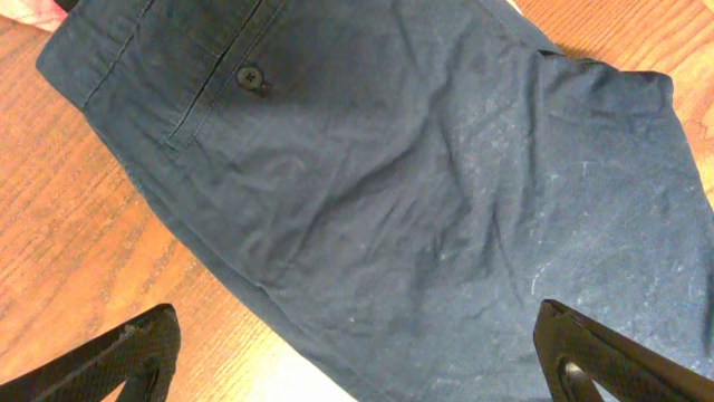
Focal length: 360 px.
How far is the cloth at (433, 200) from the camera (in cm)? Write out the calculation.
True size ≈ 39.7 cm
Edges: (147, 200), (705, 200)
Size in the image = 705 - 147 = 558 px
Depth = focal length · true size / size in the image = 360 · 39.7 / 558 = 25.6 cm
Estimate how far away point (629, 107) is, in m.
0.25
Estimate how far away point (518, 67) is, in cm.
24.4
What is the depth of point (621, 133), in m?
0.25
